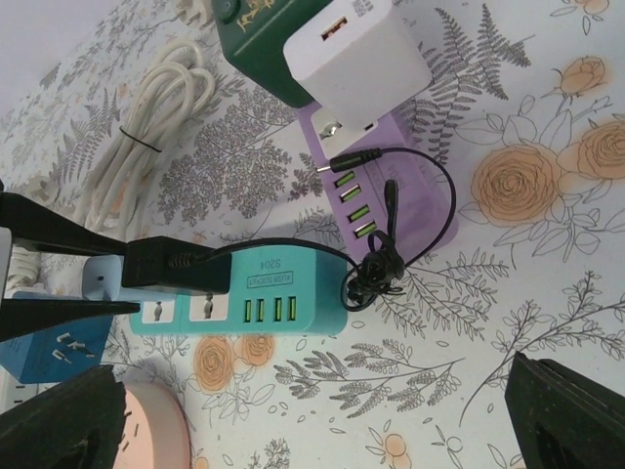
Prompt: Depth difference? pixel <476, 260> vs. pixel <594, 246>. No need to be exact. Say it as you would aloud.
Response: three centimetres

Prompt: farther from camera: pixel <471, 106> or pixel <574, 290>?
Response: pixel <471, 106>

Prompt: Looking at this photo, what's the depth of pixel <369, 59>? No need to be exact. Say it as you would aloud.
Response: eighteen centimetres

Prompt: From the camera, how far is pixel <486, 32>? No need to be exact. Say it as you would aloud.
Response: twenty-two centimetres

Prompt: Tell me the distance from the viewpoint to pixel <81, 173>. No need to be exact. Say it as you would aloud.
Response: forty-six centimetres

